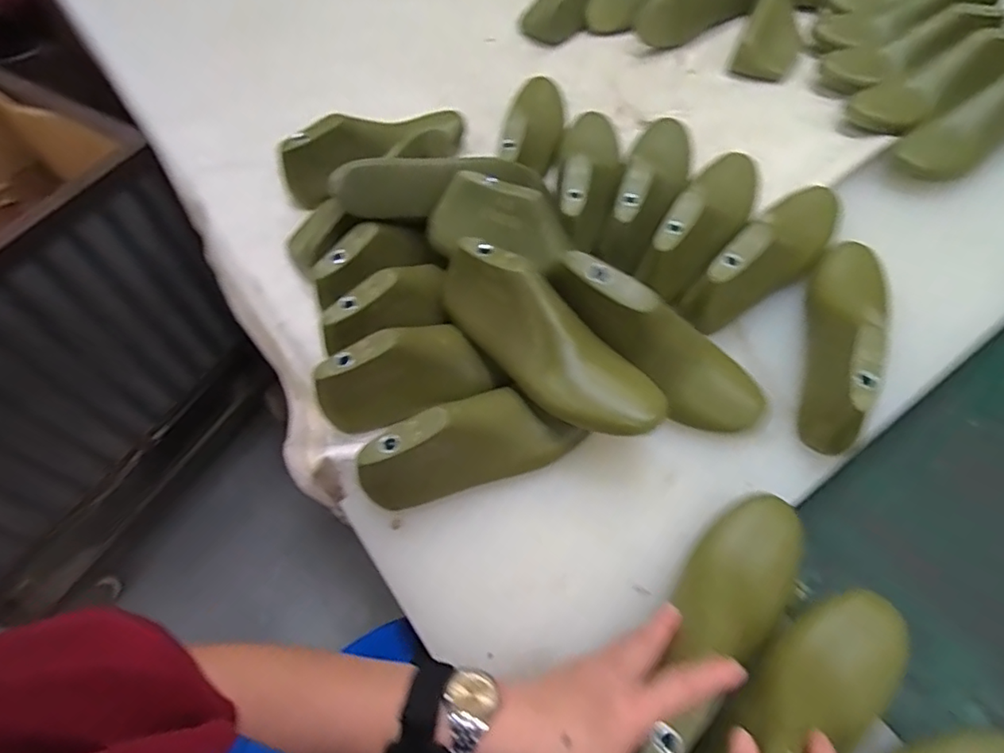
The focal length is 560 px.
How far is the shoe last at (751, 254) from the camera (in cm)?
58.1
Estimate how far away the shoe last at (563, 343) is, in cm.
48.1
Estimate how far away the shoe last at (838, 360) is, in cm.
53.0
